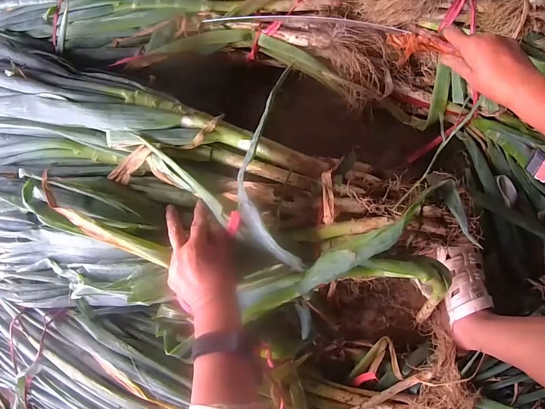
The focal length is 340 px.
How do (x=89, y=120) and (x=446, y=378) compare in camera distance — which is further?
(x=446, y=378)

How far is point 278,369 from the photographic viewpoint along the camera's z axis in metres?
0.49

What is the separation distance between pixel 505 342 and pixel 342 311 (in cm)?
28.5

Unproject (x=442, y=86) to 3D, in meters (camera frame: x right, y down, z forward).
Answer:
(0.297, -0.198, 0.509)

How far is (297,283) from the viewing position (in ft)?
1.39

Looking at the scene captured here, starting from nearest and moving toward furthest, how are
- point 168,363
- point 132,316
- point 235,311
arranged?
point 235,311
point 168,363
point 132,316

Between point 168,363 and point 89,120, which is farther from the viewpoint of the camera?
point 168,363

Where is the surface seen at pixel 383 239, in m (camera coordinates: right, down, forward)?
(0.127, 0.042, 0.374)

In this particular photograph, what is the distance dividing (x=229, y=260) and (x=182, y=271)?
0.184ft

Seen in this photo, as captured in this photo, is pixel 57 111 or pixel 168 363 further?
pixel 168 363

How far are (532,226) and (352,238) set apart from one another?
1.539ft

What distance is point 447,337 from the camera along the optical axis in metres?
0.52

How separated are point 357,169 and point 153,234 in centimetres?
29.7

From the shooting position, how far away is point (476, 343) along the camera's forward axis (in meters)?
0.46

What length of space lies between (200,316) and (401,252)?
0.913 ft

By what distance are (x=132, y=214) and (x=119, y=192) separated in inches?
1.45

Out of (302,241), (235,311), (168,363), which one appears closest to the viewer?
(235,311)

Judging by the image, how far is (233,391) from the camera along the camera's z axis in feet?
0.98

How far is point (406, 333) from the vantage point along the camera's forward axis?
1.828 feet

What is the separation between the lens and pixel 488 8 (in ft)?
1.37

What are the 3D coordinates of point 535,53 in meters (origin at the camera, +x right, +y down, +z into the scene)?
(0.519, -0.276, 0.459)

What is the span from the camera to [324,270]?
40.1 cm

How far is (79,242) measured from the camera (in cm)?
43.0
